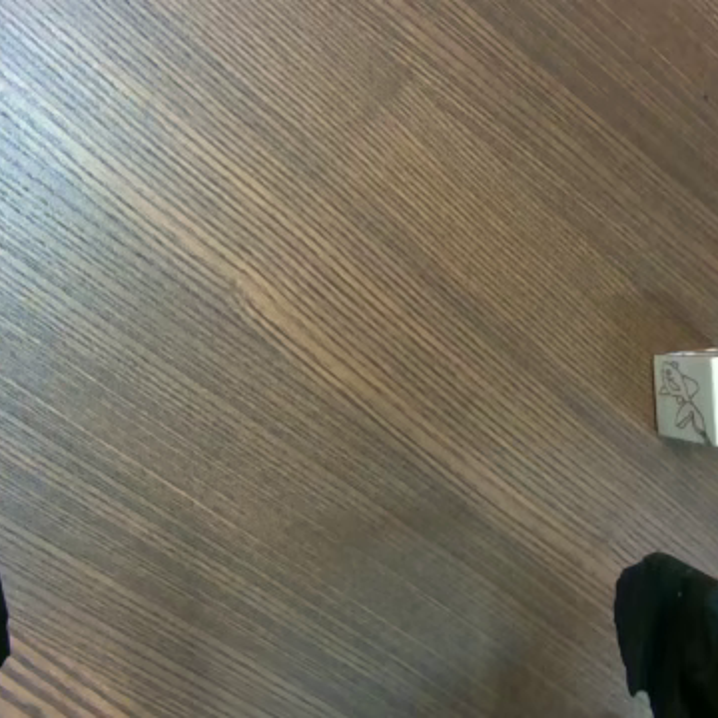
So is the airplane cube seen at (717, 385) left of the fingers, or right of them? Answer in a sentence.
Answer:
I'm going with right.
how far in front of the tool tip is the airplane cube seen at (717, 385), along the approach
Tell me briefly.
Answer:
116 mm more.
